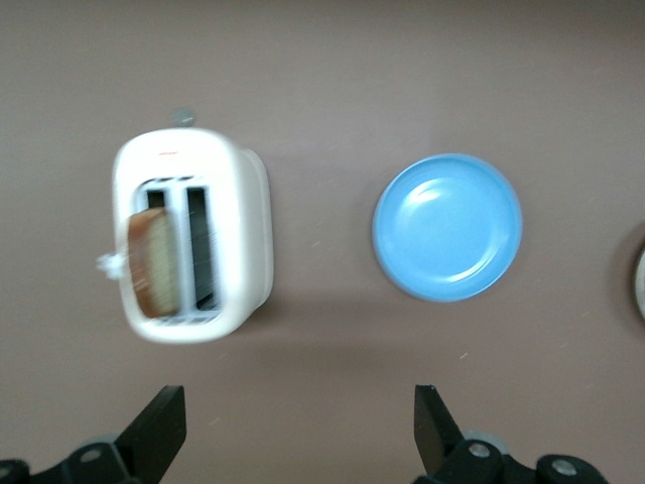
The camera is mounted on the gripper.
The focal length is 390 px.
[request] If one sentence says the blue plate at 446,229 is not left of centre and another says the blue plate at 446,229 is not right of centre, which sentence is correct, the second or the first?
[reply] the first
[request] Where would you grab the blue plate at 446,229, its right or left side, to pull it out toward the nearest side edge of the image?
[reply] right
